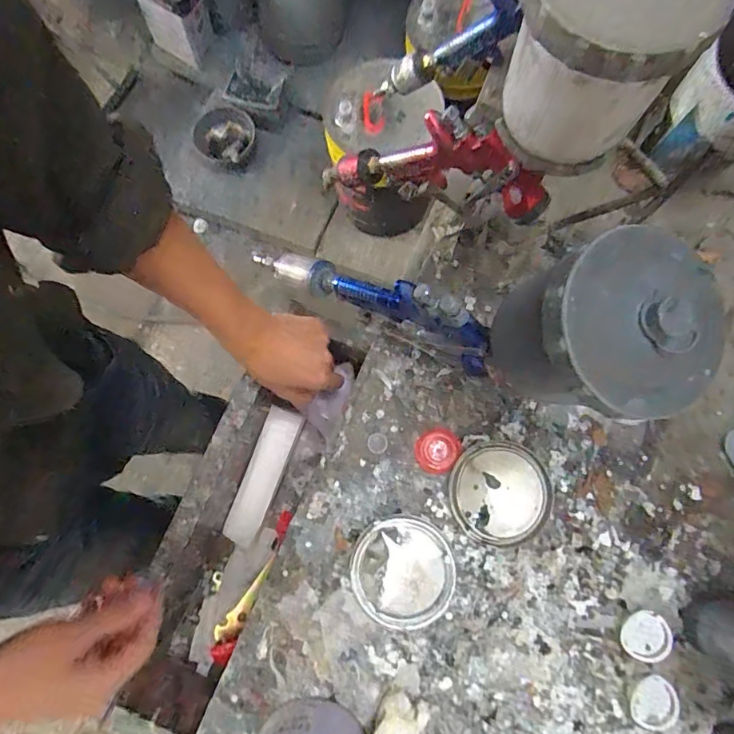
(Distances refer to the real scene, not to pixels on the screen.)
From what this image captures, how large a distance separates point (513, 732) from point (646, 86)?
19.85 inches

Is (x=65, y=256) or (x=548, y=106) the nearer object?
(x=548, y=106)

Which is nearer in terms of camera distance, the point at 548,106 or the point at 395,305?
the point at 548,106

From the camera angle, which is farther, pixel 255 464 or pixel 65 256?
pixel 255 464

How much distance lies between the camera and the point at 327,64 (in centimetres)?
144.0

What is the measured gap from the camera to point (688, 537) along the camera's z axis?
1.548 feet

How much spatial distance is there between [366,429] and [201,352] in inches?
42.06

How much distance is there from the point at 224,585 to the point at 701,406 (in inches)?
24.09

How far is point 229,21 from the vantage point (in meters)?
1.420

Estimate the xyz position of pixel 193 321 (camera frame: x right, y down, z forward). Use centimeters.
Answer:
(-52.9, -14.1, 148.3)

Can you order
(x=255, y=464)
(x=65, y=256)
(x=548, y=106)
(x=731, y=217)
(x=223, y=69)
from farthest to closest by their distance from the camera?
(x=223, y=69)
(x=255, y=464)
(x=731, y=217)
(x=65, y=256)
(x=548, y=106)

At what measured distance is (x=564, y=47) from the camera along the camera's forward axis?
0.244 meters

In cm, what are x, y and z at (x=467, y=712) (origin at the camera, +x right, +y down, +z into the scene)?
(9.0, 31.0, 43.4)

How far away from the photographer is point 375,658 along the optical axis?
1.450 feet

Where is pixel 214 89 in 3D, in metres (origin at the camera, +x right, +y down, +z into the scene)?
(-0.458, -0.836, 1.459)

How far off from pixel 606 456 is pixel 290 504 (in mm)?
419

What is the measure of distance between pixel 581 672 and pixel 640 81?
0.472 metres

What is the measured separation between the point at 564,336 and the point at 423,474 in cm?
26.8

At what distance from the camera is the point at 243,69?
4.624ft

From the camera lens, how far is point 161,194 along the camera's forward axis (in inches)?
14.56

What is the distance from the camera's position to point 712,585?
1.519 feet

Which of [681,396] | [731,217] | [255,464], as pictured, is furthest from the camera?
[255,464]

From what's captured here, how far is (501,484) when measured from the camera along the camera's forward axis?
46.7 centimetres
